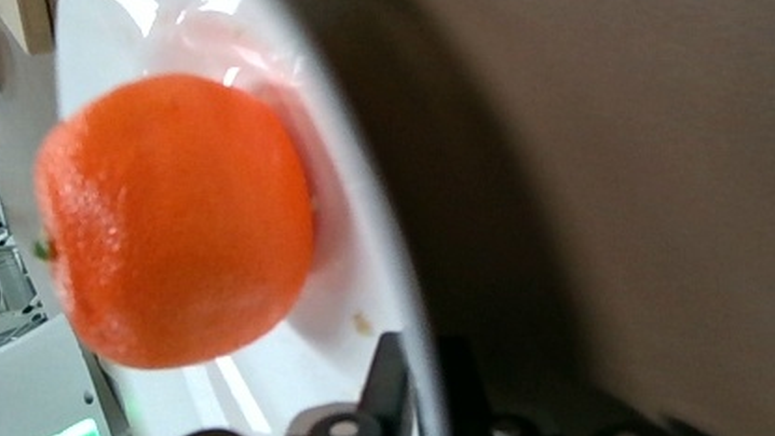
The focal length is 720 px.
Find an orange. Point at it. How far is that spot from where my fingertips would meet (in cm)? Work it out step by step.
Where the fingertips would meet: pixel (434, 379), depth ≈ 16.4 cm
Orange: pixel (172, 192), depth ≈ 15.3 cm
Forward = object depth − fingertip depth = 15.3 − 16.4 = -1.1 cm
Right of the fingertips ≈ -5.5 cm
Down from the fingertips ≈ -4.3 cm
Total distance = √(forward² + right² + down²) = √((-1.1)² + (-5.5)² + (-4.3)²) = 7.1 cm
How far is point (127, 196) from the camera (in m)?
0.149
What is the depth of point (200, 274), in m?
0.156
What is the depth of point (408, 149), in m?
0.161
